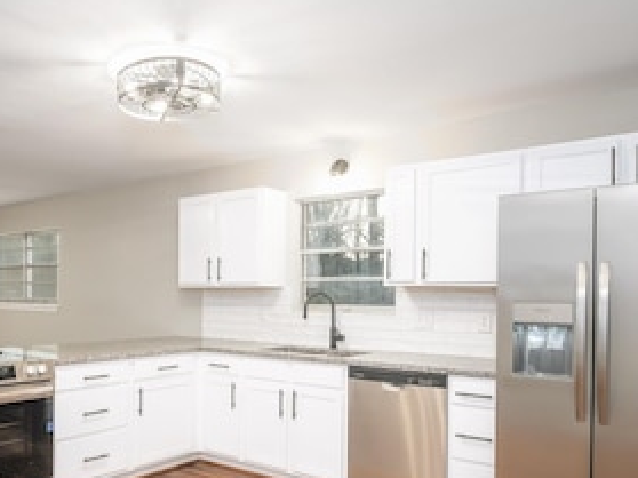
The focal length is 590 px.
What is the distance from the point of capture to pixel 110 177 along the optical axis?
5.62 meters

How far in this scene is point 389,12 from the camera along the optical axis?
2.59 meters

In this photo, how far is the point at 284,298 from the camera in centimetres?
481

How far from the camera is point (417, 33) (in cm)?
280

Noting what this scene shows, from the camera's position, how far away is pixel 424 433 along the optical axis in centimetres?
345

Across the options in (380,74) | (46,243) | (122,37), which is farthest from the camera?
(46,243)

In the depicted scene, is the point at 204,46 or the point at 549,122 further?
the point at 549,122

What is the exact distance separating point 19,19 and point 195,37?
0.75 meters

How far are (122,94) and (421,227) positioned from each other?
201 cm

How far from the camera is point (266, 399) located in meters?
4.07

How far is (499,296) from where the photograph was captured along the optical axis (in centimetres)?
311

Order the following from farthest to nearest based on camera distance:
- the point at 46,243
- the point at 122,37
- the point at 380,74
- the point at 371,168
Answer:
the point at 46,243 > the point at 371,168 > the point at 380,74 > the point at 122,37

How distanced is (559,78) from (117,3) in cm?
233

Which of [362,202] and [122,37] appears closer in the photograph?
[122,37]

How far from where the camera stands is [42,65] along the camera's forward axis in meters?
2.89

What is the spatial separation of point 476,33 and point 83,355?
2887 millimetres

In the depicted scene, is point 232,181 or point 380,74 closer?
point 380,74

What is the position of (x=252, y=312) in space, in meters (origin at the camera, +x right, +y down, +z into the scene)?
(-0.60, 0.64, 4.95)

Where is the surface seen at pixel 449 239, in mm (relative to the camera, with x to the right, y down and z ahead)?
(761, 21, 3785)

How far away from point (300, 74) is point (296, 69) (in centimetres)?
7

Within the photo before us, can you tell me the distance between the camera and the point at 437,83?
3464 millimetres

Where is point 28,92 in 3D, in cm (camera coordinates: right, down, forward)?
(-169, -84, 327)

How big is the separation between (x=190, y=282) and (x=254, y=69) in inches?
91.8
